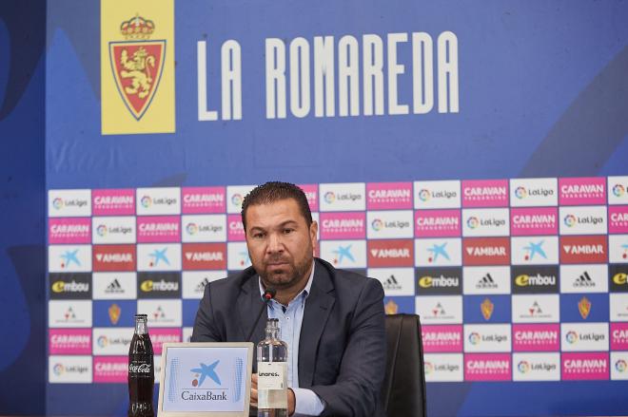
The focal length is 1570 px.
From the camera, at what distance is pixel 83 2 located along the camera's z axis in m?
7.57

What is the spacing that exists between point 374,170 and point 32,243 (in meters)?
1.70

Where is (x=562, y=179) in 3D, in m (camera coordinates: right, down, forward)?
(1.12, -0.13, 7.07)

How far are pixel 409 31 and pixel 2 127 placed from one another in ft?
6.60

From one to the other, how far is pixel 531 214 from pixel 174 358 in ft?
12.0

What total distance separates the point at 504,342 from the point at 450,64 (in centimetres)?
130

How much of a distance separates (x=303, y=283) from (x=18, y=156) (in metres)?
3.47

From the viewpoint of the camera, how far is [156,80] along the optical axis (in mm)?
7472

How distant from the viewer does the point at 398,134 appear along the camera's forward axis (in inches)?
286

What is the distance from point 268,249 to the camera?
13.9ft

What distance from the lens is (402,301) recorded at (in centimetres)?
721

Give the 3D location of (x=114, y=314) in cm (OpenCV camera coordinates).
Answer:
(-95, 51, 746)

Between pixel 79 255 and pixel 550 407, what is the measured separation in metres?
2.32

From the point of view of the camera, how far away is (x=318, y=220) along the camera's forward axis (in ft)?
24.0

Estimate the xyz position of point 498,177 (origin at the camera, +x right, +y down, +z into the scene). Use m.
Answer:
(0.84, -0.14, 7.15)

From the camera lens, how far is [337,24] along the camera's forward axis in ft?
24.0

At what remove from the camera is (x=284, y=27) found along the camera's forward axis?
291 inches

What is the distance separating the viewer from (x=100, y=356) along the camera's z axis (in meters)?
7.44
